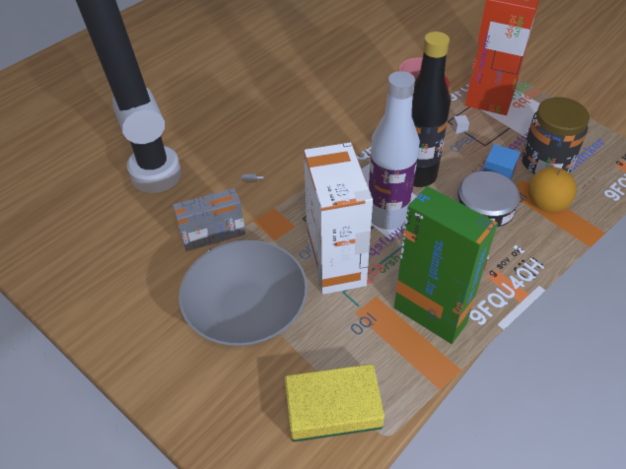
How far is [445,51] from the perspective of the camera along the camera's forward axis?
77.7 centimetres

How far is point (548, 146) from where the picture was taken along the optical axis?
89.0 centimetres

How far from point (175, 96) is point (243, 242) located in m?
0.38

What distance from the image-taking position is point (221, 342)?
2.397ft

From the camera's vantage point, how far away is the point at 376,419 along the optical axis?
0.68m

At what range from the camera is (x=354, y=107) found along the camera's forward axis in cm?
105.4

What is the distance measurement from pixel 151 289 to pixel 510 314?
0.46 m

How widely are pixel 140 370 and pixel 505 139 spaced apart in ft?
2.10

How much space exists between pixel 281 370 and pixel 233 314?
0.10 m

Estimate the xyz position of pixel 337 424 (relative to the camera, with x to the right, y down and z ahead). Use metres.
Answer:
(0.026, 0.200, 0.674)

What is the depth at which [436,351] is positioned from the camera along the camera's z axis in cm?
76.0

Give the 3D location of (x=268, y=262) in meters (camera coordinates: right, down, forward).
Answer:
(-0.057, 0.036, 0.827)

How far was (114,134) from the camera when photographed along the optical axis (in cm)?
102.1

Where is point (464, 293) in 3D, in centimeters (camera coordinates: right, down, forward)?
(16.4, 6.3, 68.2)

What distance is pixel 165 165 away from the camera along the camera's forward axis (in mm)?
924

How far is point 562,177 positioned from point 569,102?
12.0cm

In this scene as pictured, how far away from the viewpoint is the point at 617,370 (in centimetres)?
156.9
